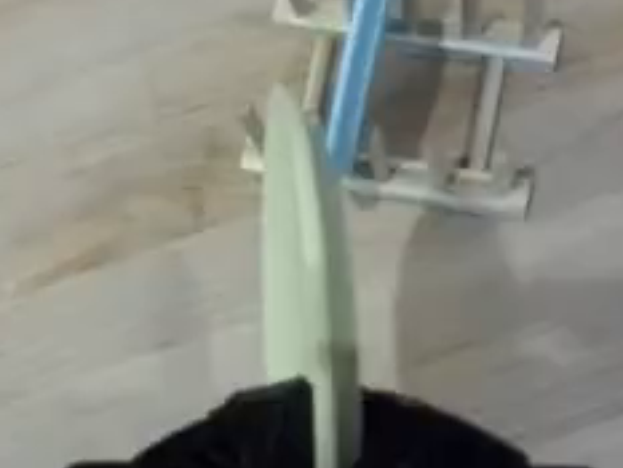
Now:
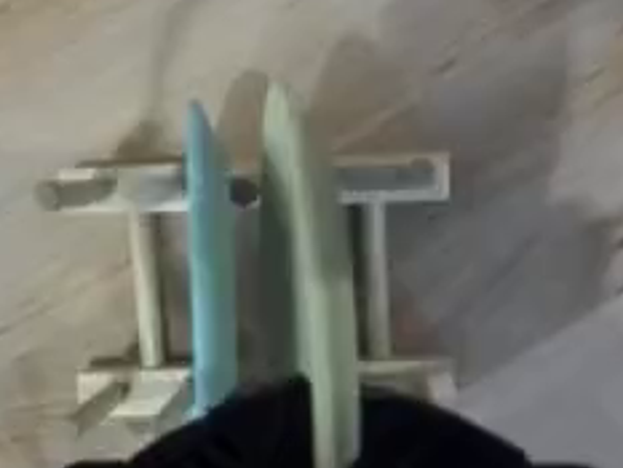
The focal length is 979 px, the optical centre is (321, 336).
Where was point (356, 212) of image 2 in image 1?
[484, 67]
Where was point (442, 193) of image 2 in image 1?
[550, 59]
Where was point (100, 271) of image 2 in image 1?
[284, 78]
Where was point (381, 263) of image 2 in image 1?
[493, 106]
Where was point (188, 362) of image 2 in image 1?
[331, 149]
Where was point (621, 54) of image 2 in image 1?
out of view
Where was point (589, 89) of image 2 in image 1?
out of view
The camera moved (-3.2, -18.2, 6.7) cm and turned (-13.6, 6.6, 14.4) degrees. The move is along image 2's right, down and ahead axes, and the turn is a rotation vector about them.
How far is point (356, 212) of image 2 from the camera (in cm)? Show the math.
Match in image 1: (484, 67)
Lens distortion: small
Corrected for the turn = (484, 67) rotated by (13.6, -6.6, -14.4) degrees = (272, -222)
Parallax in y = -222 - 212 = -434 px
Pixels from centre = -222 - 336 = -558 px
Depth = (focal length * move down - pixels from centre * move ahead) / parallax = (979 * (-18.2) - (-558) * 6.7) / (-434) = (-17817.8 - (-3738.6)) / (-434) = -14079.2 / (-434) = 32.4 cm
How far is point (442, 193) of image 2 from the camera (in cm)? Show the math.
Match in image 1: (550, 59)
Lens distortion: small
Corrected for the turn = (550, 59) rotated by (13.6, -6.6, -14.4) degrees = (339, -247)
Parallax in y = -247 - 193 = -440 px
Pixels from centre = -247 - 336 = -583 px
Depth = (focal length * move down - pixels from centre * move ahead) / parallax = (979 * (-18.2) - (-583) * 6.7) / (-440) = (-17817.8 - (-3906.1)) / (-440) = -13911.7 / (-440) = 31.6 cm
